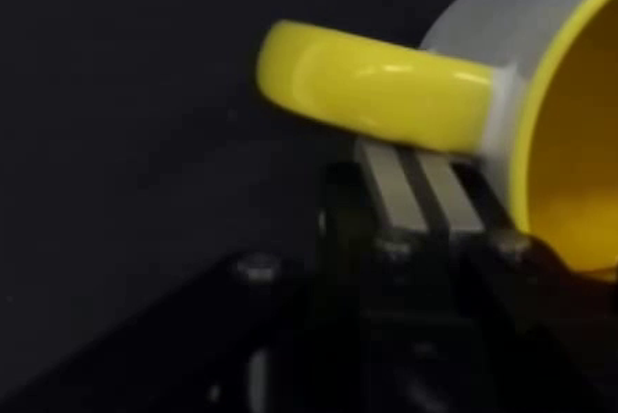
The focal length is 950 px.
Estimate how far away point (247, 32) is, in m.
0.237
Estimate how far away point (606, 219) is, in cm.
23.7
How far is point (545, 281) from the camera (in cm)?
11.6
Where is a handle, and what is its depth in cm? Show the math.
Location: (396, 93)
Endpoints: (259, 61), (485, 114)
Apparent size = sqrt((485 - 259)^2 + (114 - 61)^2) = 232 px
Real size: about 4.1 cm
Distance = focal length * real size / apparent size = 950 * 4.1 / 232 = 16.8 cm
